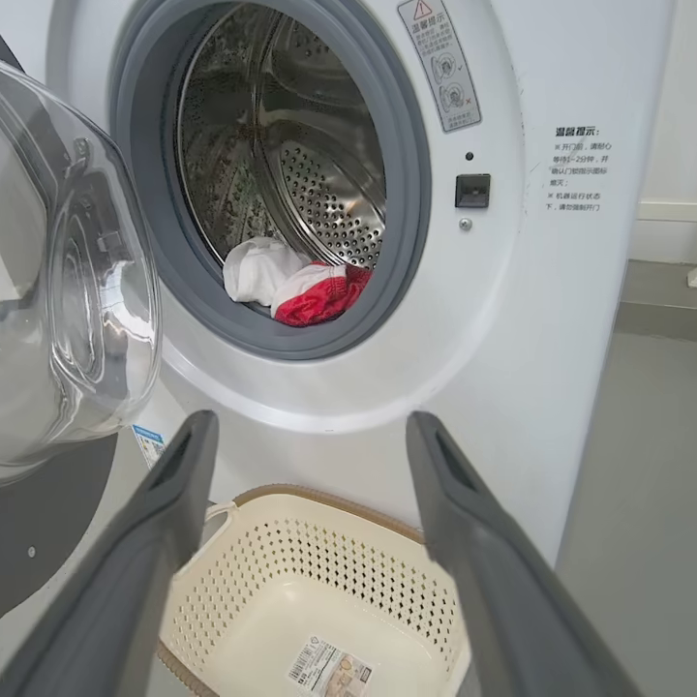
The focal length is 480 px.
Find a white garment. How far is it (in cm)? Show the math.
Position in the image: (260, 262)
Opposite edges: (232, 299), (281, 241)
Size in pixels = √((281 − 232)² + (299 − 241)²) = 76 px
Physical size ≈ 9.5 cm
Depth = focal length × physical size / size in pixels = 480 × 9.5 / 76 = 60.0 cm
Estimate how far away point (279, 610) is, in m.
0.60
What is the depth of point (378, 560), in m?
0.54
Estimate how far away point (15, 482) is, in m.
0.32
